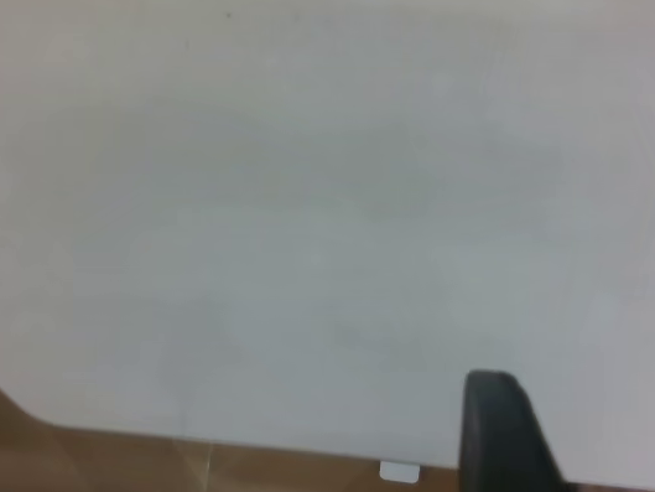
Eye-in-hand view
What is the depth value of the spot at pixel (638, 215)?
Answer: 43.5 centimeters
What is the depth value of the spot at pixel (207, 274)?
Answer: 41.8 centimeters
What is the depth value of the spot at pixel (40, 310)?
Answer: 40.9 centimeters
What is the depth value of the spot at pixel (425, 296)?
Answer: 41.8 centimeters
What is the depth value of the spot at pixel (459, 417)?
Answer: 40.0 centimeters
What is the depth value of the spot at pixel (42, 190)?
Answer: 42.9 centimeters
